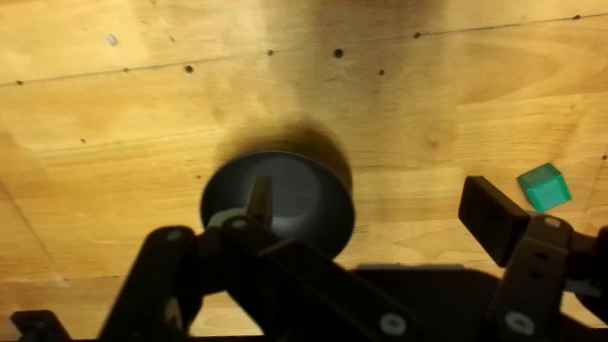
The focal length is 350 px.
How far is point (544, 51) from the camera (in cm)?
34.8
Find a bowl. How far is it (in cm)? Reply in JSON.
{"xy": [304, 190], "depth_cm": 43.7}
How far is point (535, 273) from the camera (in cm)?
8.5
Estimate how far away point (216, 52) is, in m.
0.374
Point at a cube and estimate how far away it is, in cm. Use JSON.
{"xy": [544, 187], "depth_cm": 39.8}
